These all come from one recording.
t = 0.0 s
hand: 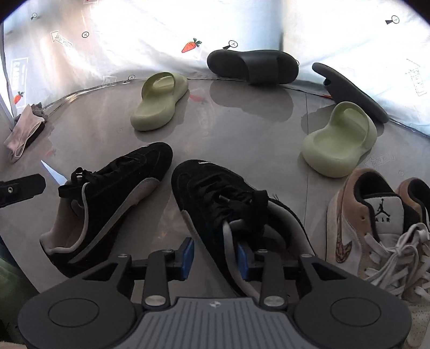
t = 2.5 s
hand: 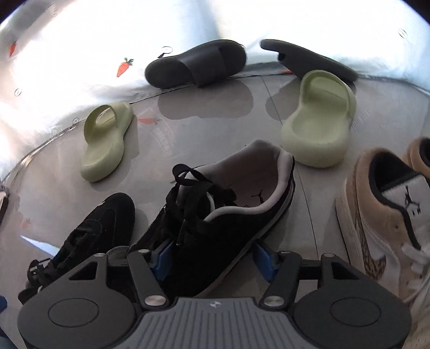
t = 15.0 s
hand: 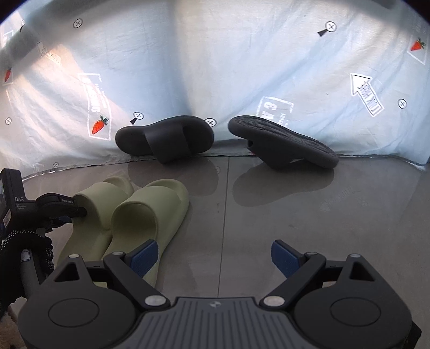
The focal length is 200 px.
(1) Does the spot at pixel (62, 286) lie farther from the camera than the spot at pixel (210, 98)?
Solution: nope
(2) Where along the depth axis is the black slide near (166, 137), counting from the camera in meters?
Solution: 0.409 metres
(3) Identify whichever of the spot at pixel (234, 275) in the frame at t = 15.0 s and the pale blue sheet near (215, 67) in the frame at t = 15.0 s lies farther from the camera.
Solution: the pale blue sheet near (215, 67) in the frame at t = 15.0 s
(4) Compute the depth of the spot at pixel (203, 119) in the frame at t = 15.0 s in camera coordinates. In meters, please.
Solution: 0.464 metres
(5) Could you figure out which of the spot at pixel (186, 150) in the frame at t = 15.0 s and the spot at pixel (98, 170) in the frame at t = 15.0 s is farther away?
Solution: the spot at pixel (98, 170) in the frame at t = 15.0 s
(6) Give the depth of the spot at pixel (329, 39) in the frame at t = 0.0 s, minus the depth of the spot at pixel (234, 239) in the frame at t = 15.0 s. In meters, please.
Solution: 0.047 metres
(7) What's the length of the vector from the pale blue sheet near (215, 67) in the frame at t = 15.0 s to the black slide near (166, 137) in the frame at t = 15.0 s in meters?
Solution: 0.185 metres
